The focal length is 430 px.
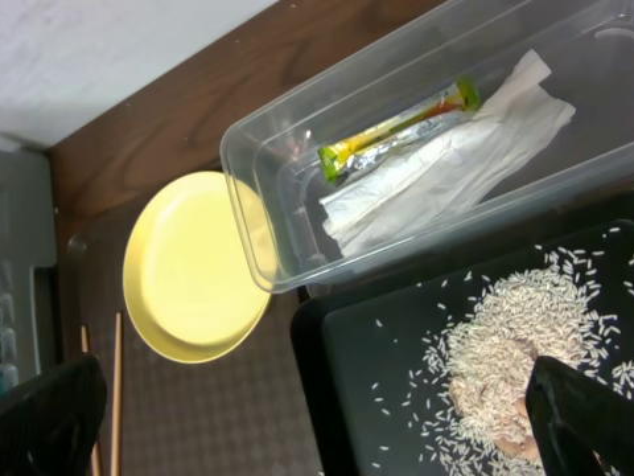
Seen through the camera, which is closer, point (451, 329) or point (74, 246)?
point (451, 329)

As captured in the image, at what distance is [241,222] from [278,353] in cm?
12.6

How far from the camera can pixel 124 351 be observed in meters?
0.457

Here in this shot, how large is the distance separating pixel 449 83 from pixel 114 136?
40.2cm

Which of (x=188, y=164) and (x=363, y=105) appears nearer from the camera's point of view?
(x=363, y=105)

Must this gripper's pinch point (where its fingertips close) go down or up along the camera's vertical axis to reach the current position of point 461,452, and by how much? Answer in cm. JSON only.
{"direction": "down", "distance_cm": 12.1}

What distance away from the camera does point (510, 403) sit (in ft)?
0.984

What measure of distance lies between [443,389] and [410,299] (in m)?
0.071

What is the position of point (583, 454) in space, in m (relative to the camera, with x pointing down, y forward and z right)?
(0.043, 0.085, 0.053)

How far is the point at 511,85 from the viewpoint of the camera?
31.2 centimetres

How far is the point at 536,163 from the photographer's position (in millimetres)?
321

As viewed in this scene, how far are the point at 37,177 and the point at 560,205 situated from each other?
0.595 meters

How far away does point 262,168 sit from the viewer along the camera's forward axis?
1.284 ft

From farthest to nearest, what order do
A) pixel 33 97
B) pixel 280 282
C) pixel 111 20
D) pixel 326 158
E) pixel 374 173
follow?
pixel 33 97 → pixel 111 20 → pixel 326 158 → pixel 374 173 → pixel 280 282

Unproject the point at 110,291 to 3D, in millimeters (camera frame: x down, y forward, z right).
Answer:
(61, 481, -234)

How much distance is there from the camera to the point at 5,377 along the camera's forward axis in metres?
0.437

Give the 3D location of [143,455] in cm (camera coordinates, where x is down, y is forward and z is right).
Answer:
(21.8, 42.5, -17.4)

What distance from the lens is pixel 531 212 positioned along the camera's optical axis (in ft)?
1.026

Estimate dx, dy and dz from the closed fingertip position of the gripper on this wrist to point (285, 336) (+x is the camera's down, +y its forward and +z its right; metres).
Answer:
(0.053, 0.288, -0.026)

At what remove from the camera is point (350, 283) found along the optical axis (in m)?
0.365

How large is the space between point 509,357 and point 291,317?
0.178 m

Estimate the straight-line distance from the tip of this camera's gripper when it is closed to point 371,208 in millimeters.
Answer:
264

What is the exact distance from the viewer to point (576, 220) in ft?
1.000

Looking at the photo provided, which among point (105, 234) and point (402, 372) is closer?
point (402, 372)

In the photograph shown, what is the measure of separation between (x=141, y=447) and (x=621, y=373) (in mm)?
422

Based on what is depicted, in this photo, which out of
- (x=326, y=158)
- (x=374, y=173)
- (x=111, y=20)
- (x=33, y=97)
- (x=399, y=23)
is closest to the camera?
(x=374, y=173)

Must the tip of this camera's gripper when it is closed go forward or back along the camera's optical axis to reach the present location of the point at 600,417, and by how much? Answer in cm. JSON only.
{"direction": "back", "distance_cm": 1.8}
